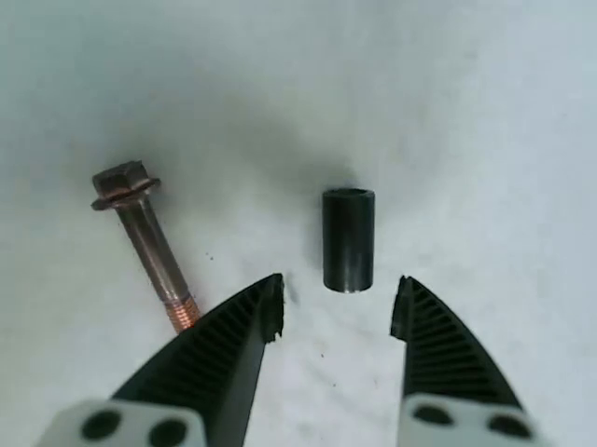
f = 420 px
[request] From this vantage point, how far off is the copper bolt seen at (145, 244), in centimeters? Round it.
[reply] 13 centimeters
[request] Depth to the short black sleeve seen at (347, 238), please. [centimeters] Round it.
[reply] 13 centimeters
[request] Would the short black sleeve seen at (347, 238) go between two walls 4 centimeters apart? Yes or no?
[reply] Yes
